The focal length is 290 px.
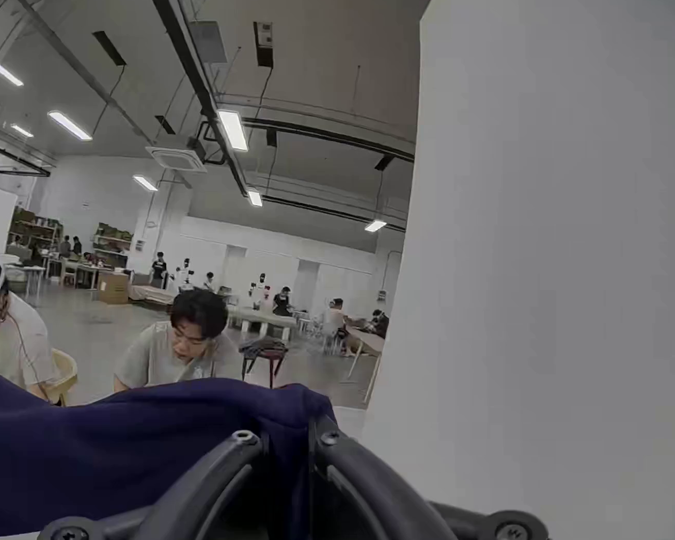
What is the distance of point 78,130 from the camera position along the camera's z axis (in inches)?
141.33

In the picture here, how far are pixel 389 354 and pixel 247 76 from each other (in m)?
5.89

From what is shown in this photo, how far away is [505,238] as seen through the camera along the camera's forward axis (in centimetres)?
61.4

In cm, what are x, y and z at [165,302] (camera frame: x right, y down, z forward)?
(-443.4, 81.0, 667.3)

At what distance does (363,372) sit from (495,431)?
5336mm

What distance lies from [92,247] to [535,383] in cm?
1005.7

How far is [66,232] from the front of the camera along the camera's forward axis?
6495mm

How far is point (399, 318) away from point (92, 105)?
8.04m

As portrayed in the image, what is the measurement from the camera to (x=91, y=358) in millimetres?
2740

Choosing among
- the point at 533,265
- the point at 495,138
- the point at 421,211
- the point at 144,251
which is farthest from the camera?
the point at 144,251

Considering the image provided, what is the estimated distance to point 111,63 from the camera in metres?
3.92

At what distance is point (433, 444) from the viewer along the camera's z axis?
65.4cm

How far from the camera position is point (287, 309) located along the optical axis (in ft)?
25.20

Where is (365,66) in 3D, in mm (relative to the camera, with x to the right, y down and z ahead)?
(613, -3523, 4362)

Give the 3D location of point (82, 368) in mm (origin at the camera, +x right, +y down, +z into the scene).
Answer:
(-2955, 1131, 2420)

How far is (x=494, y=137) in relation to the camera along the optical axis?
705mm

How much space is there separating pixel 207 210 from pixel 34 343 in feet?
25.18

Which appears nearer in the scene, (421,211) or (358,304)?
(421,211)

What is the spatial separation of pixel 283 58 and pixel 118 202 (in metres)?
6.58

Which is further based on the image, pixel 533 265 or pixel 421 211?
pixel 421 211

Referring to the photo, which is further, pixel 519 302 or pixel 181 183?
pixel 181 183

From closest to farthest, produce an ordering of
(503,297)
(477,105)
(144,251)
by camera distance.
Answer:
(503,297), (477,105), (144,251)

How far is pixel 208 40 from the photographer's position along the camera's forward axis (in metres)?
3.73
